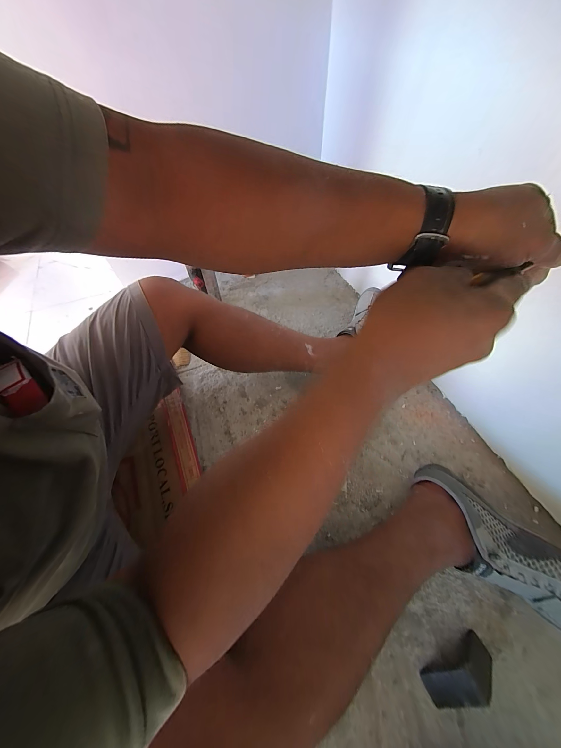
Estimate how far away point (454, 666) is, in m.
0.303
